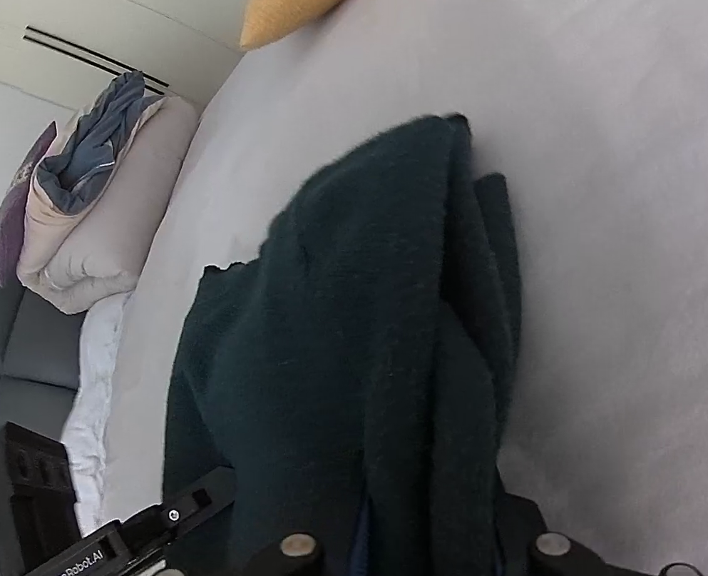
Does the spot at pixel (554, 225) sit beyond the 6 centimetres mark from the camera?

yep

